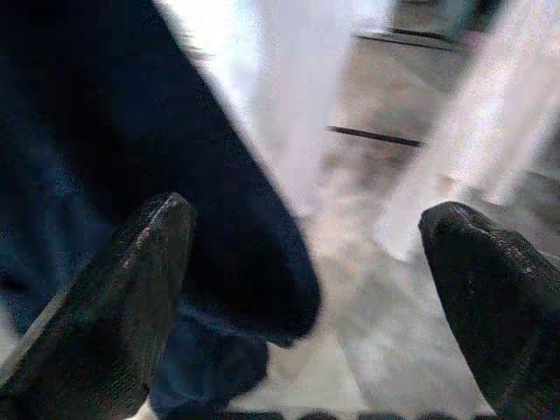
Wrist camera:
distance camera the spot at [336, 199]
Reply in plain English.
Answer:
Approximately 94.0 cm.
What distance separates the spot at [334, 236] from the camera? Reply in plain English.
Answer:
That's 88.4 cm.
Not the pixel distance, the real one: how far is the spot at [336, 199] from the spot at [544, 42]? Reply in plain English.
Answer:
Around 54.5 cm.
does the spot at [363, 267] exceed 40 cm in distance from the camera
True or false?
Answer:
true
